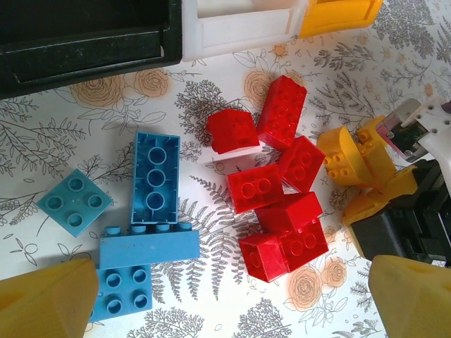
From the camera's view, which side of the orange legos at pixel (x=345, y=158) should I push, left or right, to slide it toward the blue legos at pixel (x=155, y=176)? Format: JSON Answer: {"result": "right"}
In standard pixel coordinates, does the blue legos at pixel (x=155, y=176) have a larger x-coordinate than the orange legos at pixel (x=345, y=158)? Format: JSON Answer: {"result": "no"}
